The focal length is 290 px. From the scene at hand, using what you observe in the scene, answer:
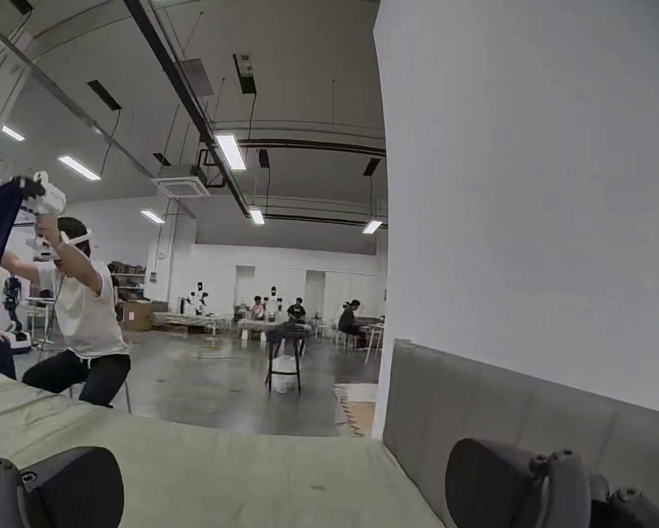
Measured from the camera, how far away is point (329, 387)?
3.358m

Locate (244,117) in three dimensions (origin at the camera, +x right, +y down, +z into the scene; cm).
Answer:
(-188.0, -355.1, 615.1)

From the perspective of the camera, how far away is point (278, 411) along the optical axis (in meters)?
2.347

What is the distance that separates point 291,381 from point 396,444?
241.3 cm

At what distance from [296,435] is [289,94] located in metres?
6.149

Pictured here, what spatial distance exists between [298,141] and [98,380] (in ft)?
15.082

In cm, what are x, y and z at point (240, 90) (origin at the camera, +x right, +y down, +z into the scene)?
(-171.8, -376.1, 526.6)

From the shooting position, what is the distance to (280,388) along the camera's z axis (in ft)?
9.569

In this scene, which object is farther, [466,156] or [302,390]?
[302,390]

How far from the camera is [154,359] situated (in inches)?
143.11

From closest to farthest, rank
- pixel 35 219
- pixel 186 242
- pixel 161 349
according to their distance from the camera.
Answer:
pixel 35 219, pixel 161 349, pixel 186 242

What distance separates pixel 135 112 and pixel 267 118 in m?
3.254

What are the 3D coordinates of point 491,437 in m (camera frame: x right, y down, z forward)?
(0.317, 0.302, 0.420)

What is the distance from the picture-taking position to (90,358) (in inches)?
39.97

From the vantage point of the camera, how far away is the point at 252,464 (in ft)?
2.169

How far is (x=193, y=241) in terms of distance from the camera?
8536 mm

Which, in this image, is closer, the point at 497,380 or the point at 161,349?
the point at 497,380

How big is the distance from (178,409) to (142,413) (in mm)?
327

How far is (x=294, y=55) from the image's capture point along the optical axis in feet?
14.588

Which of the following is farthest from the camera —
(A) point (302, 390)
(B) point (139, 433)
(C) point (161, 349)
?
(C) point (161, 349)

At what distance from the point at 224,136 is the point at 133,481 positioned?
4489mm

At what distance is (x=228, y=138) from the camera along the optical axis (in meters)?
4.037
